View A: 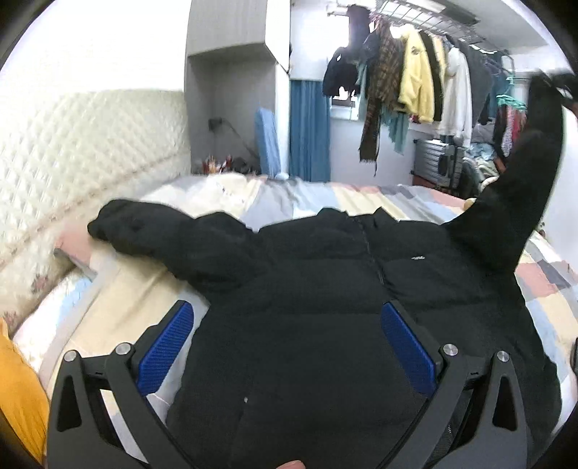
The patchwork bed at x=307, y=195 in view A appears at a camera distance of 78 cm.
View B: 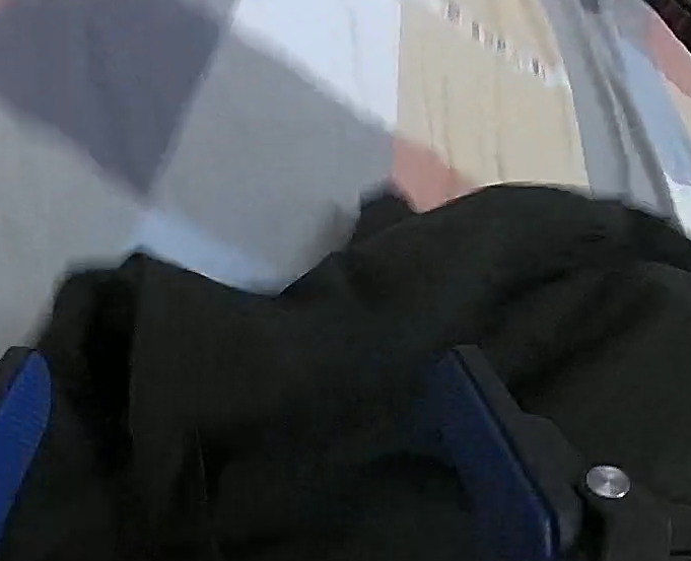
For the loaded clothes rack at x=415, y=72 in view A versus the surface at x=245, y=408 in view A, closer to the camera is the surface at x=245, y=408 in view A.
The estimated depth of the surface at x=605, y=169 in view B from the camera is 63 cm.
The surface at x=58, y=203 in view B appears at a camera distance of 32 cm.
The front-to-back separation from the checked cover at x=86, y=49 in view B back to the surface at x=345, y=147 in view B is 10 cm.
